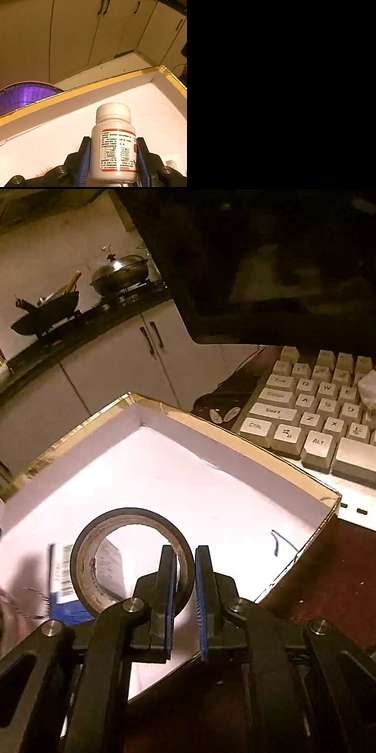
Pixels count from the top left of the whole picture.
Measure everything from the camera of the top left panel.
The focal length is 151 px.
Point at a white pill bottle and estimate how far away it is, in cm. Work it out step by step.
Position in the image: (114, 147)
Opposite edges: (91, 143), (136, 143)
Apparent span = 136 - 91 = 45 px
Actual span: about 3.2 cm
Depth = focal length * actual span / apparent span = 151 * 3.2 / 45 = 10.7 cm
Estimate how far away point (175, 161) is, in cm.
15.4
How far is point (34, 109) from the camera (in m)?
0.141
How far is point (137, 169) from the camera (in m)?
0.098
